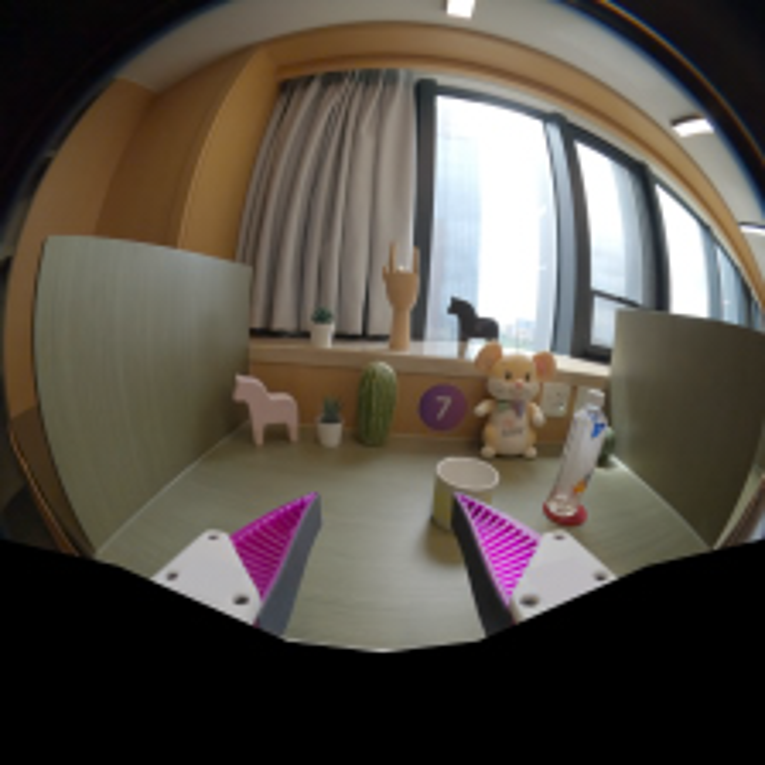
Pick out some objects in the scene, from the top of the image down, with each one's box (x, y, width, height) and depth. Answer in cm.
grey curtain: [236, 72, 181, 263], 87.3 cm
wooden hand model: [382, 246, 38, 106], 74.9 cm
black horse figurine: [447, 297, 52, 45], 73.9 cm
small potted plant: [311, 307, 24, 41], 70.2 cm
mouse plush toy: [475, 342, 82, 116], 62.0 cm
green cactus: [359, 362, 37, 85], 62.5 cm
pink horse figurine: [232, 376, 65, 68], 61.2 cm
clear plastic bottle: [543, 389, 65, 137], 37.2 cm
small potted plant: [318, 396, 24, 51], 65.0 cm
white cup: [430, 458, 69, 71], 43.7 cm
red round coaster: [543, 502, 44, 24], 38.2 cm

